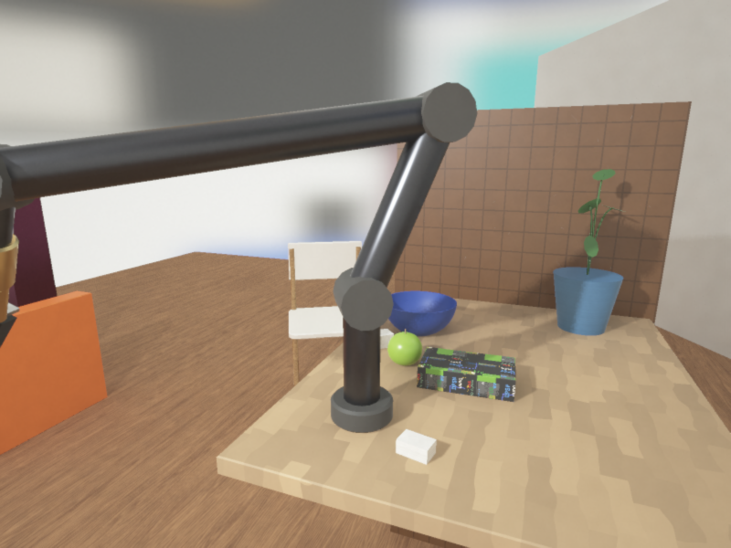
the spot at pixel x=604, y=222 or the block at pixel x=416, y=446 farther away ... spot at pixel x=604, y=222
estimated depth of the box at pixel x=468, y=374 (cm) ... 76.5
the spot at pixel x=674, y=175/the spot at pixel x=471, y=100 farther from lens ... spot at pixel x=674, y=175
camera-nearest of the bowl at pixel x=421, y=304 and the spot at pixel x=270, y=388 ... bowl at pixel x=421, y=304
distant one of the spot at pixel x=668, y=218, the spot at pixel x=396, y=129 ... spot at pixel x=668, y=218
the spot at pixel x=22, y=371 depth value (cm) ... 208.3
